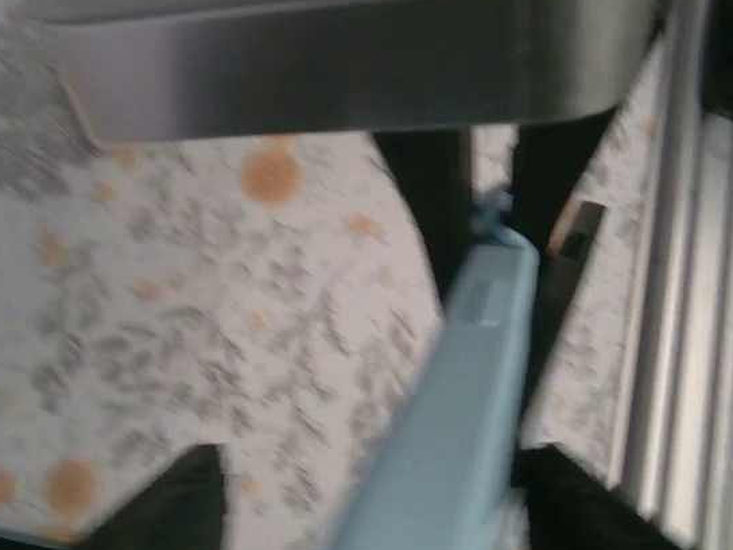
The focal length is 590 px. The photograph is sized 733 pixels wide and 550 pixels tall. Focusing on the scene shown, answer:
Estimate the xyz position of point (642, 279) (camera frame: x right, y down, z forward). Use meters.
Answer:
(0.196, 0.003, 0.415)

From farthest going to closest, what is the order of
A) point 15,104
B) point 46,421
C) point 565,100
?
point 15,104 > point 46,421 > point 565,100

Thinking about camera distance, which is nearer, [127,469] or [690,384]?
[127,469]

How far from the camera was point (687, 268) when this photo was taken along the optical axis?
42.0 centimetres

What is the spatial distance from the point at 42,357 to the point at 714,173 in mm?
482

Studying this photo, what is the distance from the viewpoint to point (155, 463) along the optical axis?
339 millimetres

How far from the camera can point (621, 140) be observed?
17.10 inches

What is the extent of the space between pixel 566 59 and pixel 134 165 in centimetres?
33.9

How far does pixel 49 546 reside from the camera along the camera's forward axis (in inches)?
12.63

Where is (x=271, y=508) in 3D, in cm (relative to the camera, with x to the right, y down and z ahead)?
(-5.6, 13.7, 34.4)

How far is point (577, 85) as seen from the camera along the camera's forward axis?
86mm

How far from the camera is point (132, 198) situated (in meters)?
0.36

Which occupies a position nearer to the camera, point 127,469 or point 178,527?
point 178,527

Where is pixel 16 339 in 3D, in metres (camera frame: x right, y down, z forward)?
(-0.205, 0.037, 0.339)

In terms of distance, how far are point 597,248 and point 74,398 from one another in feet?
1.16

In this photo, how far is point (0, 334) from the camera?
0.34 m

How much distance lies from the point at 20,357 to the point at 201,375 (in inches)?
4.09

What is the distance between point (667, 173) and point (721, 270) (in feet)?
0.27

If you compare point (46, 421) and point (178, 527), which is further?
point (46, 421)

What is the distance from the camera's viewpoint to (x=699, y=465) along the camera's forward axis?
392mm

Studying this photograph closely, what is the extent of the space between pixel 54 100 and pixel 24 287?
12.2 cm

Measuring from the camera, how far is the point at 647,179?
0.43m

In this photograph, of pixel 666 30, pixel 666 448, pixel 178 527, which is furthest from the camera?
pixel 666 30
